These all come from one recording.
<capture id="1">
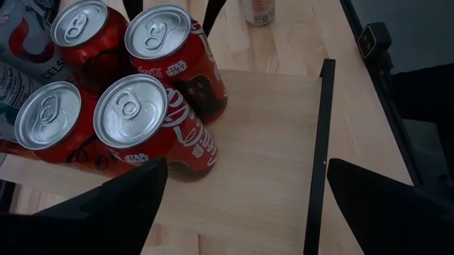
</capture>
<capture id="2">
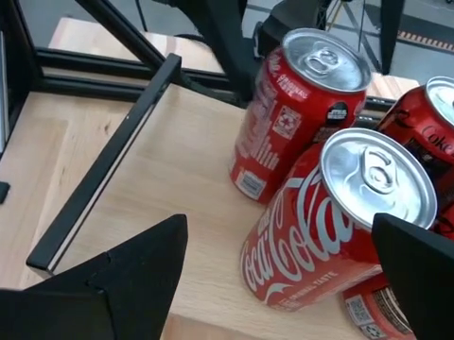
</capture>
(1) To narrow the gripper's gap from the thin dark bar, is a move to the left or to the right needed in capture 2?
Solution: left
